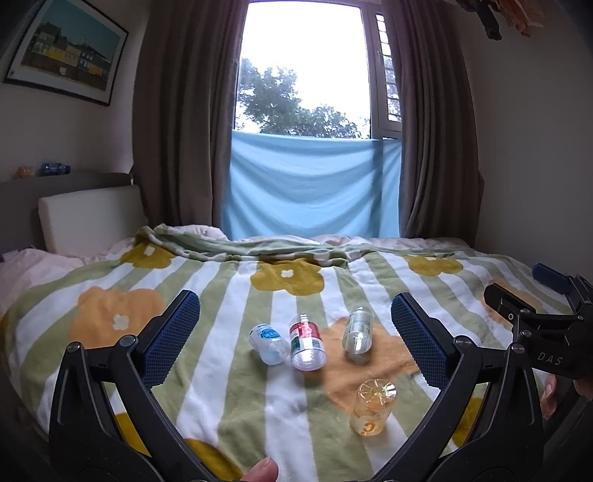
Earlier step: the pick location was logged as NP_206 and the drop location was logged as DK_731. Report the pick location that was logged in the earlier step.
The pick location was logged as NP_206.
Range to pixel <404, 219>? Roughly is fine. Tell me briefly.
Approximately 45 inches.
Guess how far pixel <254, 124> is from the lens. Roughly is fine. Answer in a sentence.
Its depth is about 48 inches.
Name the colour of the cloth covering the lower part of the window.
The cloth is light blue.
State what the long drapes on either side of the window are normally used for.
They are normally used to block light and give privacy.
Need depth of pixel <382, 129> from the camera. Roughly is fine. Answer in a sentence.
It's roughly 47 inches from the lens.
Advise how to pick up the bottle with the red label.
Grip it gently around the middle so that it doesn't get crushed or slip.
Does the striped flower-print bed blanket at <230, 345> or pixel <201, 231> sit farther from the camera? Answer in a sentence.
Pixel <201, 231>, it's more distant.
